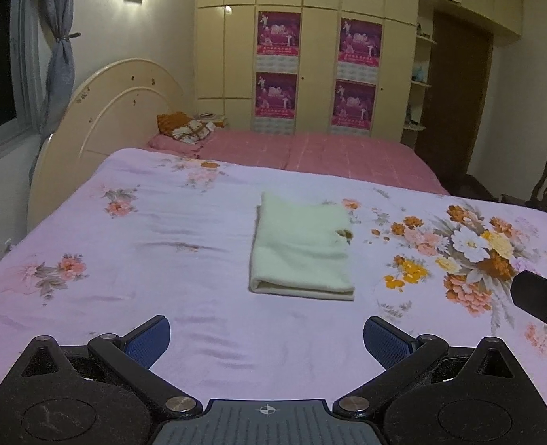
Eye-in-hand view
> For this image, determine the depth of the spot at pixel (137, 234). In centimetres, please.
Close to 53.5 centimetres.
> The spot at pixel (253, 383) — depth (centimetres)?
Its depth is about 31.2 centimetres.
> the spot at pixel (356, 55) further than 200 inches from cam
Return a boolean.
false
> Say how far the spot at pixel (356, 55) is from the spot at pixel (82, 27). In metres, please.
Close to 2.195 metres.
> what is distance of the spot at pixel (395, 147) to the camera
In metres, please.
Depth: 2.179 metres.
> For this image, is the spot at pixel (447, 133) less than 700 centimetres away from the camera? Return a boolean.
true
